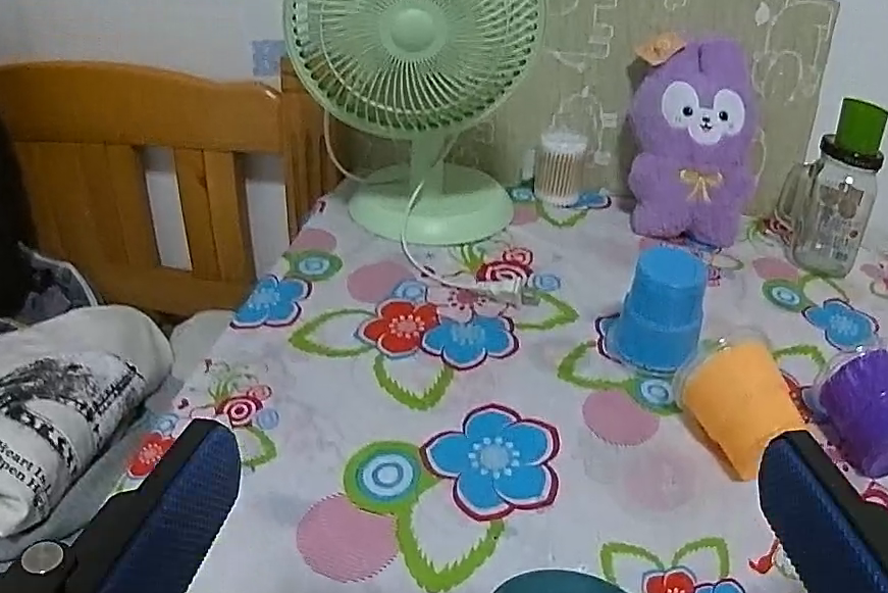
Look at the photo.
If you extend the line from the purple cup at column 873, row 411 through the green desk fan at column 419, row 64 beyond the green desk fan at column 419, row 64, does it keep heading right or left horizontally?
left
Which direction should the purple plush toy at column 694, row 141 be nudged, right or left, to bring it sideways toward the green lid at column 862, row 127 in the picture?
right
If you slide a card upward over the picture from the bottom, which of the purple plush toy at column 694, row 141 or the blue cup at column 659, row 309 disappears sooner?
the blue cup
Does `assert z(the green lid at column 862, row 127) >= z(the purple cup at column 873, row 411)` pass, with z the distance along the camera's optical axis?
yes
Which direction should the green lid at column 862, row 127 be nudged, left or right, to bring it sideways toward the green desk fan at column 419, row 64 in the picture?
left
Does reaching the purple plush toy at column 694, row 141 with the camera take a longer move than reaching the orange cup at column 740, row 411?
yes
